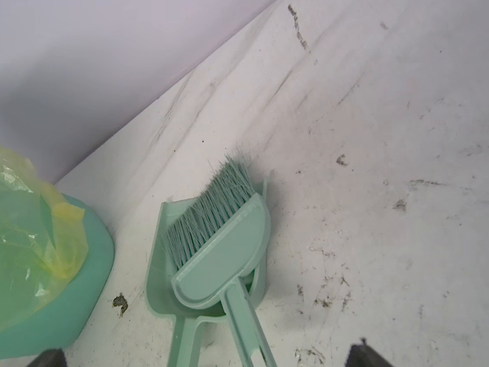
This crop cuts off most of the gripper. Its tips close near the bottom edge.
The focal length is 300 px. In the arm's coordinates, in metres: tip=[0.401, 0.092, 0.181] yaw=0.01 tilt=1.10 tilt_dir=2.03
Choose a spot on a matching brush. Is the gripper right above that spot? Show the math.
Matching brush: pixel (224, 238)
Going straight down, the gripper lands at: (353, 354)
Offset right in the image ≈ -0.086 m
Offset up in the image ≈ 0.091 m
Image right, in the arm's axes = (cos(yaw), sin(yaw)) = (cos(0.01), sin(0.01)) = (1.000, 0.010)
Image up, in the arm's axes = (-sin(yaw), cos(yaw)) = (-0.010, 1.000)
Move = offset right · image right + offset up · image up = -0.086 · (1.000, 0.010) + 0.091 · (-0.010, 1.000) = (-0.087, 0.090) m
Goal = tip + move = (0.401, 0.092) + (-0.087, 0.090) = (0.314, 0.182) m
Length of the move = √((-0.087)² + 0.090²) = 0.125 m
Lined up (within 0.02 m)? 0.125 ≥ 0.02, so no
